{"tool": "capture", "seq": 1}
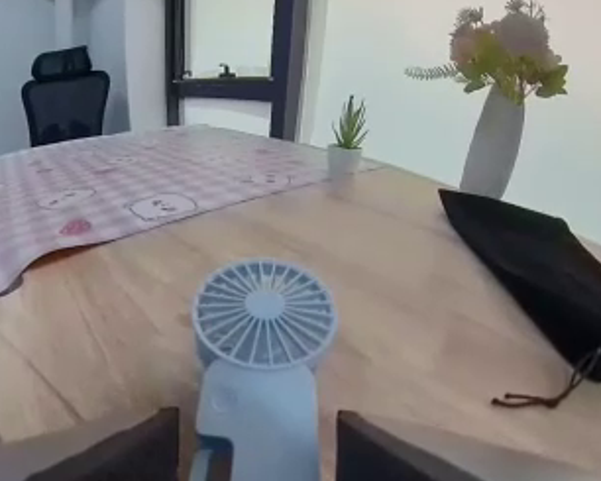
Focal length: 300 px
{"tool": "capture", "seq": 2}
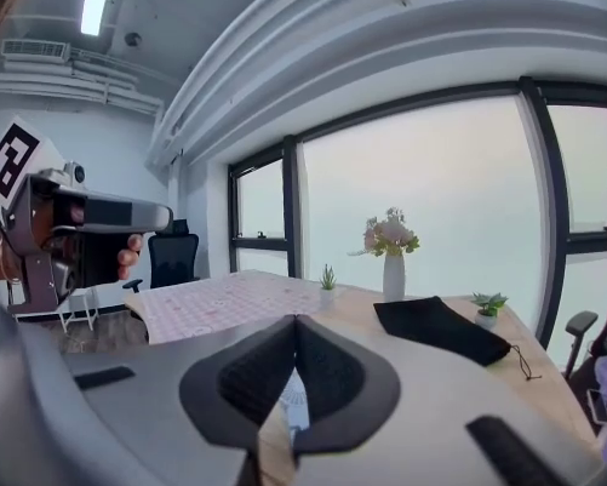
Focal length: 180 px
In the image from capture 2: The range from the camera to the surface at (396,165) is 39.5 inches.
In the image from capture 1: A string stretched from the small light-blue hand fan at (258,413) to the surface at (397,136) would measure 44.1 inches.
